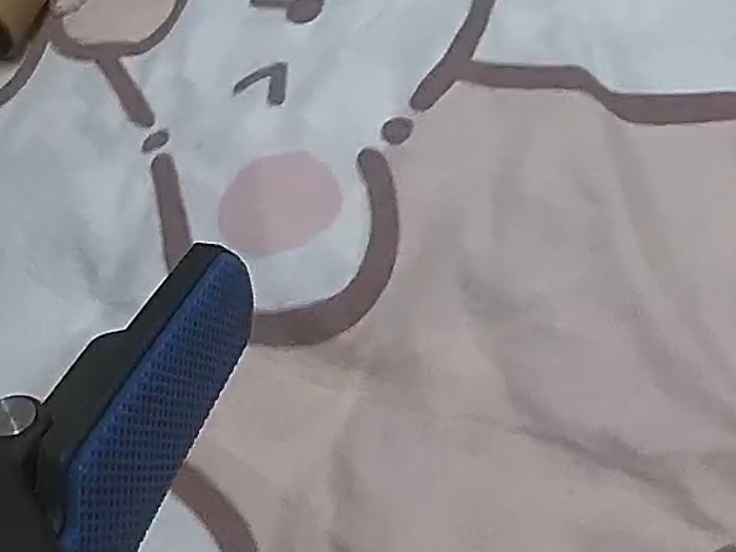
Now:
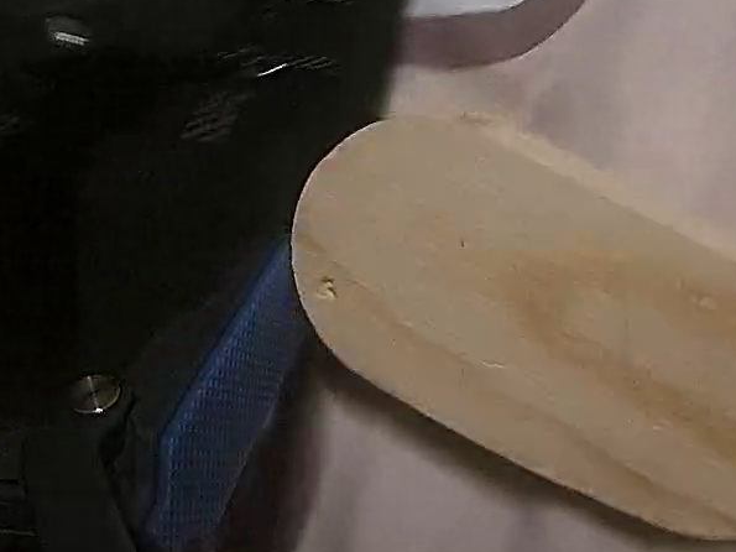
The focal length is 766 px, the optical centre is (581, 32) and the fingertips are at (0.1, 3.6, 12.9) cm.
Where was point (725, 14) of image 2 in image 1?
[488, 271]
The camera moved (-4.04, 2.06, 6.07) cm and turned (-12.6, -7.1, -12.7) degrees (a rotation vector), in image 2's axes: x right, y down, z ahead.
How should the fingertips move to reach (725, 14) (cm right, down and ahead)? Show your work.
Same point in image 1: (488, 271)
Lens distortion: small
With the camera's turn undone = (488, 271) rotated by (12.6, 7.1, 12.7) degrees = (555, 81)
Disparity in x = 555 - 725 = -170 px
Pixels from centre = 555 - 581 = -26 px
Depth = (focal length * move right - pixels from centre * move ahead) / disparity = (766 * (-4.04) - (-26) * 6.07) / (-170) = (-3094.64 - (-157.82)) / (-170) = -2936.82 / (-170) = 17.3 cm
Right of the camera = (x - centre x) * depth / focal length = (725 - 581) * 17.3 / 766 = 3.3 cm
Down from the camera = (y - centre y) * depth / focal length = (14 - 32) * 17.3 / 766 = -0.4 cm
Offset = (right, down, depth) - fingertips = (3.3, -0.4, 17.3) - (0.1, 3.6, 12.9) = (3.2, -4.0, 4.4) cm
Between the fingers? no
